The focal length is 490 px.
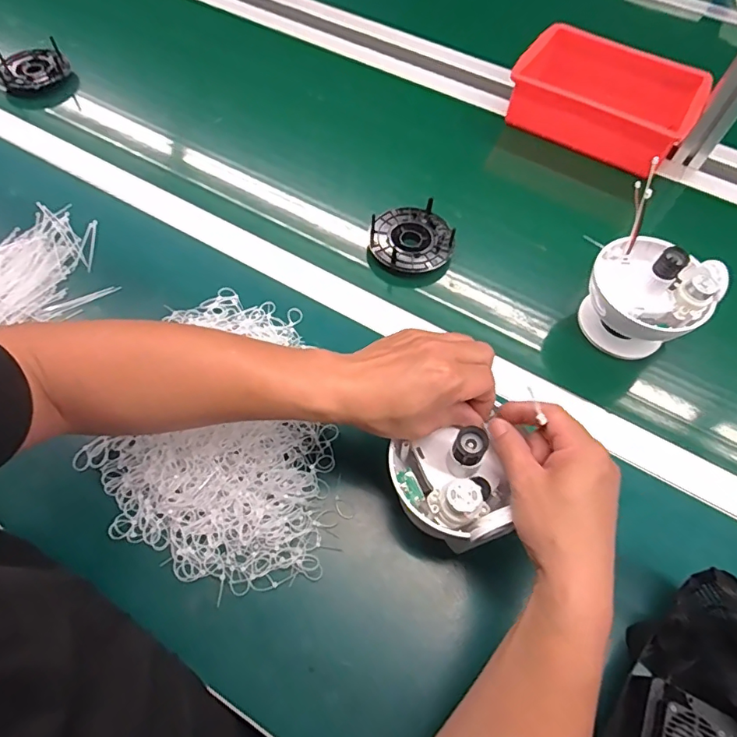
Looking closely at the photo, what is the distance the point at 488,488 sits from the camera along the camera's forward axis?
0.380 meters

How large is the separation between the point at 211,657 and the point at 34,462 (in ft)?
0.779

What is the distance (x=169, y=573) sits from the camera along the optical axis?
405 millimetres

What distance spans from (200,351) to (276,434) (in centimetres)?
13.1

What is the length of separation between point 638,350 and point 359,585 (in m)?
0.382

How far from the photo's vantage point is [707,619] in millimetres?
365

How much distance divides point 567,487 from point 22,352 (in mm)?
365

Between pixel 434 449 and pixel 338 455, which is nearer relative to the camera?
pixel 434 449

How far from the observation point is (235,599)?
1.303ft

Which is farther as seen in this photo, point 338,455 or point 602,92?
point 602,92

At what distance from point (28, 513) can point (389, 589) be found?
1.045 feet

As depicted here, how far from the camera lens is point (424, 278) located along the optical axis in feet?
1.888

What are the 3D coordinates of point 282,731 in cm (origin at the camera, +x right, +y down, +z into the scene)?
(-6.2, 26.1, 35.1)

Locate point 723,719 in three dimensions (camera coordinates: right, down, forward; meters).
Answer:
(0.248, 0.245, 0.341)

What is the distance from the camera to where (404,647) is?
0.386 meters

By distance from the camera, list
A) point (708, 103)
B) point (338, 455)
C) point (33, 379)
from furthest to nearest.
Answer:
point (708, 103)
point (338, 455)
point (33, 379)

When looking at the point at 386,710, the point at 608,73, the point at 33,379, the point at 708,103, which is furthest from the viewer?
the point at 608,73

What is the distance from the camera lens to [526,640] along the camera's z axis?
0.978 ft

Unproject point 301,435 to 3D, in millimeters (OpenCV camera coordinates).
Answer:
(-63, 63, 458)

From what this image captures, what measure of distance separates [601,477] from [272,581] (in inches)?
10.56

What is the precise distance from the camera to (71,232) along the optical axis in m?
0.576

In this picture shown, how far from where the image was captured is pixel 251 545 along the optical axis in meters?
0.411

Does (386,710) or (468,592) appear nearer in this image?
(386,710)
